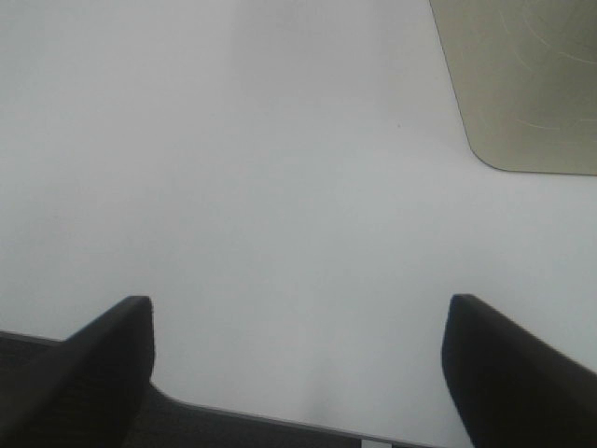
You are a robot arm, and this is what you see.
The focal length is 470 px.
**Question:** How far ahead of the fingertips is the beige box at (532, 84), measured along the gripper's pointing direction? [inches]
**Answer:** 10 in

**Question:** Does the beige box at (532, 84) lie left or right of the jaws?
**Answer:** right

